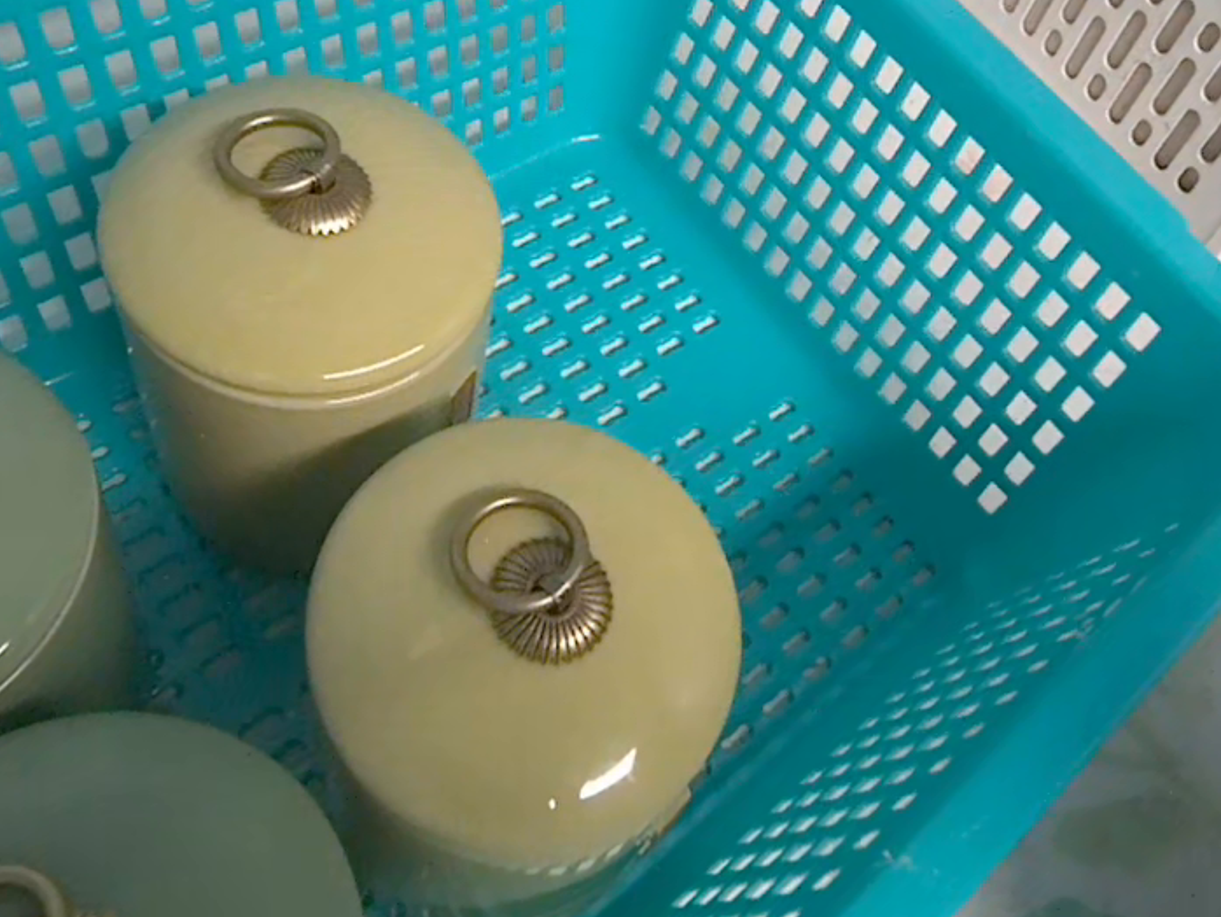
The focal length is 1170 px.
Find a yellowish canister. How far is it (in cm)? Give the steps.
Location: (305, 244)
Endpoints: (134, 368), (501, 259)
Size in the image = sqrt((501 - 134)**2 + (368 - 259)**2) = 383 px
True size ~ 7.6 cm
Distance = focal length * true size / size in the image = 1170 * 7.6 / 383 = 23.2 cm
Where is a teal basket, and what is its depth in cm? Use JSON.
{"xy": [852, 280], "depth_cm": 35.9}
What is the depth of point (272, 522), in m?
0.279
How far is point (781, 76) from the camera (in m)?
0.356
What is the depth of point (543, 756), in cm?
20.0
